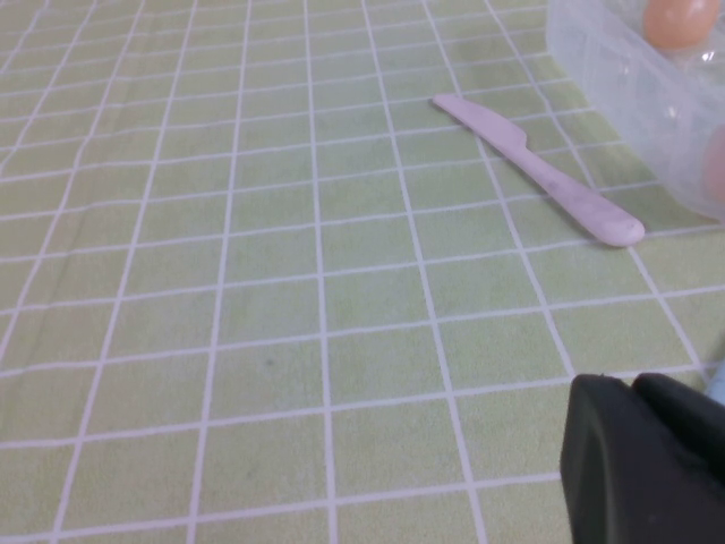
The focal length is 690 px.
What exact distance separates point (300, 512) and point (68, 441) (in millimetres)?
107

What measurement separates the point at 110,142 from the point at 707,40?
40.7 cm

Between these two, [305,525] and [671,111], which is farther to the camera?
[671,111]

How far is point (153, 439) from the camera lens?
282 mm

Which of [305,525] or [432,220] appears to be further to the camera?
[432,220]

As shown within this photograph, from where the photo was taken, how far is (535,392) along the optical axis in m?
0.275

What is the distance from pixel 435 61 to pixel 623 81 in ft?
0.518

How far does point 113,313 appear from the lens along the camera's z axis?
34.2 cm

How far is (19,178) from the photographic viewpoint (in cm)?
44.7

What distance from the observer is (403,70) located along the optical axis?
50.1cm

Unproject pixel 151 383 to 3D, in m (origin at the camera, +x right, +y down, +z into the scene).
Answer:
(-0.094, 0.046, 0.304)

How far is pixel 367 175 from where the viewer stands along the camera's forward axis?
40.7 cm

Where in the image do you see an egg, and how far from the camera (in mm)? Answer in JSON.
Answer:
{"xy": [681, 19], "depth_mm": 445}

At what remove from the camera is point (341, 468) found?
0.260 metres

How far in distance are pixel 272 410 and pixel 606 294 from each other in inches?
6.20

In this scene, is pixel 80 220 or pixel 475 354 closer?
pixel 475 354

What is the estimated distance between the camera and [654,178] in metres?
0.372

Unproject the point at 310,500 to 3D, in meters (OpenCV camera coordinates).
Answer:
(-0.020, 0.081, 0.252)
